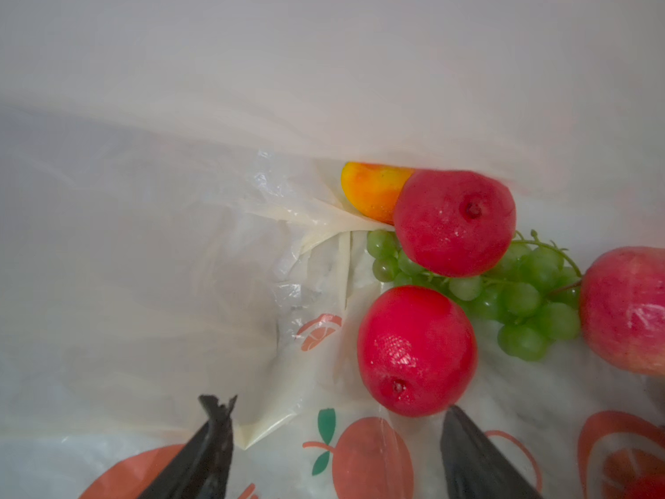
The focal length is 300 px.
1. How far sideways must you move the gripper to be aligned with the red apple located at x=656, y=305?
Right 5.7 in.
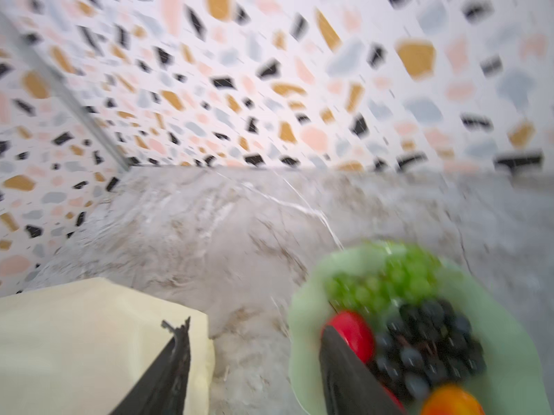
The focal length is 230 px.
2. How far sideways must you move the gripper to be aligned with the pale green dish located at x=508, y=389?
Right 9.0 in.
